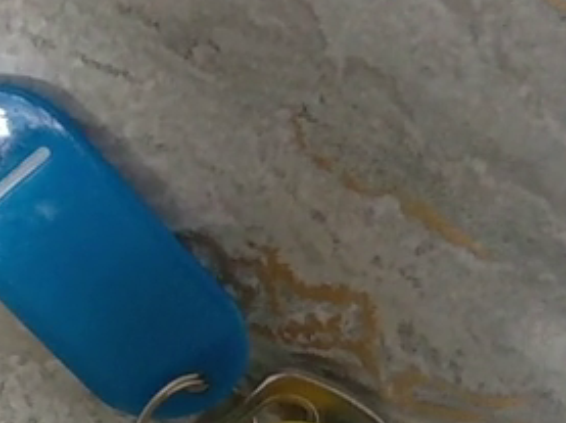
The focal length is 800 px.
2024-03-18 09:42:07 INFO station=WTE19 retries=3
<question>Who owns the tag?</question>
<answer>Can't tell from the photo</answer>
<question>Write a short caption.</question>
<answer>A blue plastic tag with a metal ring lies on a grey stone-patterned surface with rusty-orange veins.</answer>
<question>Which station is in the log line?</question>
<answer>The station in the log line is WTE19.</answer>
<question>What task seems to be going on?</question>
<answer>Possibly picking up a key tag</answer>
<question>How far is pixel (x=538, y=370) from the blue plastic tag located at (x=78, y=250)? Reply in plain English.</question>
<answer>The actual distance between pixel (x=538, y=370) and the blue plastic tag located at (x=78, y=250) is close to 2.3 in.</answer>
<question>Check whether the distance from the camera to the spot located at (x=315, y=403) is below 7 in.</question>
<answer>Yes.</answer>
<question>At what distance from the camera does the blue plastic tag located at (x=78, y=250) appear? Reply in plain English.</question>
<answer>By my estimate, the blue plastic tag located at (x=78, y=250) is 3.6 in from the camera.</answer>
